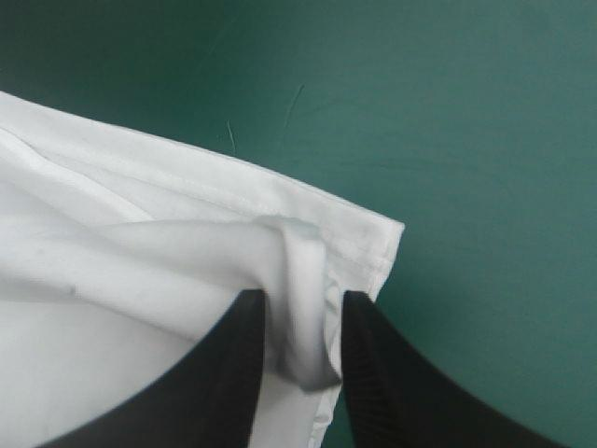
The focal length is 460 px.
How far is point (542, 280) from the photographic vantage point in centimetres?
19.0

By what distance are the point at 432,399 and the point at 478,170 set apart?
0.465 ft

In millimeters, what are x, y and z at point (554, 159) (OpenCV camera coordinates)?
(106, -18, 192)

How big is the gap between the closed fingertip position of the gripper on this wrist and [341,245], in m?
0.066

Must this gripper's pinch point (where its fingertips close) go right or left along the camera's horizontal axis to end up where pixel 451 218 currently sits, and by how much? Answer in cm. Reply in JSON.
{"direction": "right", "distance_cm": 6.4}

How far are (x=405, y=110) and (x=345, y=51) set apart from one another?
0.122ft

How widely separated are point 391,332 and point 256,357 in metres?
0.032

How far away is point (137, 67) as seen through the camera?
0.215m

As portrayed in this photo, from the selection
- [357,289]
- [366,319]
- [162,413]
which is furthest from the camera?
[357,289]

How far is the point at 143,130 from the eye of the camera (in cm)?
21.3

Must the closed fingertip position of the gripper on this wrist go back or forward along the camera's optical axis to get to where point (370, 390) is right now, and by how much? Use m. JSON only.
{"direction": "back", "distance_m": 0.038}

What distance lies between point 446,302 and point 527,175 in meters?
0.063

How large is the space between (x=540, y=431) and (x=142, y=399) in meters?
0.180

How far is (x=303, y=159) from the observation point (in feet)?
0.670

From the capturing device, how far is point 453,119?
0.646 ft

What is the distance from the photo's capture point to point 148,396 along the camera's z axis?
72mm

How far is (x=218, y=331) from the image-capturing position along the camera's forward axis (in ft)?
0.310

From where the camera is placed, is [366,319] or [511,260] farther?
[511,260]

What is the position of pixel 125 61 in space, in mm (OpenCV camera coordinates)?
(-80, -66, 216)

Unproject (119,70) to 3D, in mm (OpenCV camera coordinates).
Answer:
(-83, -61, 216)

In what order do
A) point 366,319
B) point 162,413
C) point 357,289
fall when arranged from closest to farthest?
point 162,413 → point 366,319 → point 357,289

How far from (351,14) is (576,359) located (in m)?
0.172

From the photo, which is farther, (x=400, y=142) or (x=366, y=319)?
(x=400, y=142)

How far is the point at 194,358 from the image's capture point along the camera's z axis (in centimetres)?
8.4

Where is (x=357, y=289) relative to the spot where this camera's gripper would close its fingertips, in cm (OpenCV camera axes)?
(2.3, 0.3, 6.2)

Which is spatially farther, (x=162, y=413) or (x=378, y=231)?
(x=378, y=231)

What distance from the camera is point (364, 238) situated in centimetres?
18.8
